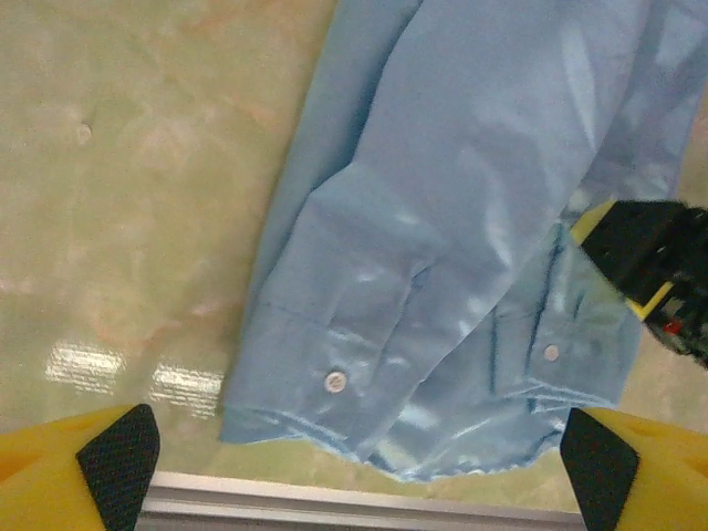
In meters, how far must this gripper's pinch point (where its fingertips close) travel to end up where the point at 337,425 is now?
0.16

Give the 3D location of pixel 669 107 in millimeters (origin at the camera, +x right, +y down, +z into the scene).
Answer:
(243, -121, 331)

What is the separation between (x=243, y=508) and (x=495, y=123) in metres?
0.29

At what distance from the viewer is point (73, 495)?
0.07 m

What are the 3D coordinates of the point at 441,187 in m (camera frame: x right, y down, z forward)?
(0.054, -0.048, 0.267)

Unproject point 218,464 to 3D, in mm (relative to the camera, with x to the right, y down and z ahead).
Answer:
(-84, 123, 266)

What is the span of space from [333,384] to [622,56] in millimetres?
277

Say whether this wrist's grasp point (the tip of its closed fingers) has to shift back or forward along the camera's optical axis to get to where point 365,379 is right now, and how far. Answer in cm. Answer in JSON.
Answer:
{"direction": "forward", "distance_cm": 15.6}

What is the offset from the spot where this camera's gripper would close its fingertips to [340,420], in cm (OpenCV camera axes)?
(-0.9, 5.9, 15.3)

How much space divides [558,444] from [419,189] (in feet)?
0.78

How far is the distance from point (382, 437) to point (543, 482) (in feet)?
0.62

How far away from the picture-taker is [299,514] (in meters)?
0.29

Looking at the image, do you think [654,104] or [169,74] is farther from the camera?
[654,104]

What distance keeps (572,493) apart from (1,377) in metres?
0.42

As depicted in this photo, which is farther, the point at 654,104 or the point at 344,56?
the point at 654,104

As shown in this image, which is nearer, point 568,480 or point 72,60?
point 72,60

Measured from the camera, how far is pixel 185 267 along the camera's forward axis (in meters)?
0.24

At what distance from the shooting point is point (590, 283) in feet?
1.06

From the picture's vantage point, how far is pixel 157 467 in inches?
10.01

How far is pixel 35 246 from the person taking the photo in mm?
218

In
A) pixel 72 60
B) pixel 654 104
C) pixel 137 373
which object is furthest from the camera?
pixel 654 104

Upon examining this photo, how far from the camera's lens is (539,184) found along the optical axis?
285 millimetres

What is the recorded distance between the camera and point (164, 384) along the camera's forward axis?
0.816 feet

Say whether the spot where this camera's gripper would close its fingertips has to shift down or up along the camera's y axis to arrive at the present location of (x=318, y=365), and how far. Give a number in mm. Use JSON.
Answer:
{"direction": "down", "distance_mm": 26}

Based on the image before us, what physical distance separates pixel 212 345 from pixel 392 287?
0.11 meters

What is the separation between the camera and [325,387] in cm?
24.5

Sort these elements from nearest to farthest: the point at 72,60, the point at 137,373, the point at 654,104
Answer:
1. the point at 72,60
2. the point at 137,373
3. the point at 654,104
